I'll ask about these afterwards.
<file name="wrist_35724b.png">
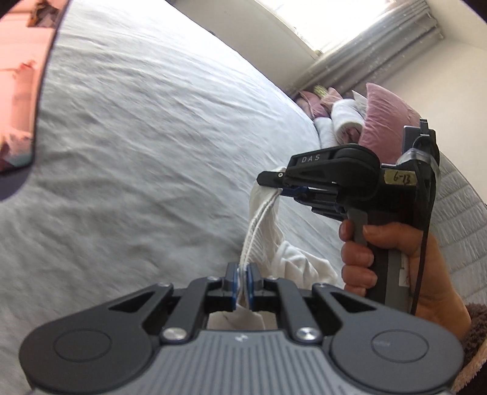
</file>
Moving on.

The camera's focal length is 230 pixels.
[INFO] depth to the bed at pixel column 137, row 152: 24.1 centimetres
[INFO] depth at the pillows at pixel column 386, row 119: 81.3 centimetres
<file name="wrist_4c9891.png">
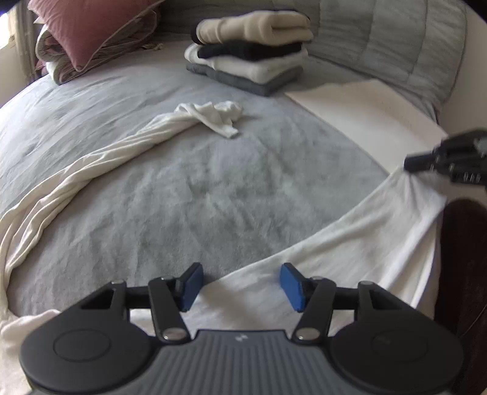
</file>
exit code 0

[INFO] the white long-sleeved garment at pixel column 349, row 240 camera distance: 17.9 centimetres
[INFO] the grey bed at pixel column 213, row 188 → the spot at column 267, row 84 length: 24.9 centimetres
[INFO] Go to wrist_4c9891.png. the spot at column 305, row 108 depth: 31.1 centimetres
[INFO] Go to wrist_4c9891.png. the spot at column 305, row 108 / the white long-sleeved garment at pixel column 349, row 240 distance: 22.7 centimetres
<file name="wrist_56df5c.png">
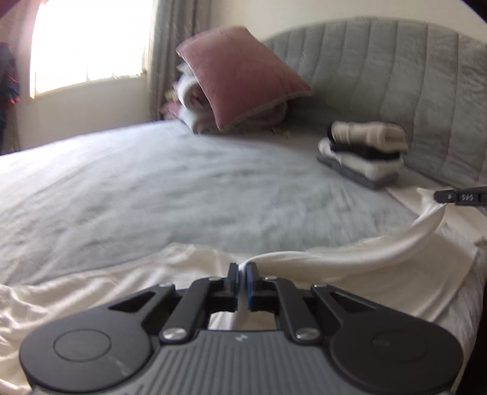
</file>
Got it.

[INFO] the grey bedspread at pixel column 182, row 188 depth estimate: 41.9 centimetres
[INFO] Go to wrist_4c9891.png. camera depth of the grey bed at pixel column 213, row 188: 21.3 centimetres
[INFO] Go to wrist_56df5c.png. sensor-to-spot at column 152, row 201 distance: 36.5 centimetres
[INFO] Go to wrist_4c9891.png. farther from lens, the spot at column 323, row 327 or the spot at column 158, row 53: The spot at column 158, row 53
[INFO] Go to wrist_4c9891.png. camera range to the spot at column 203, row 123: 28.6 centimetres
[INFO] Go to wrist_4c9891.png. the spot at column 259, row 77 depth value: 32.3 centimetres
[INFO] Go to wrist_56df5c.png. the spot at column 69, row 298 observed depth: 16.4 centimetres
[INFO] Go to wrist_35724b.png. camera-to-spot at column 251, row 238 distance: 17.9 centimetres
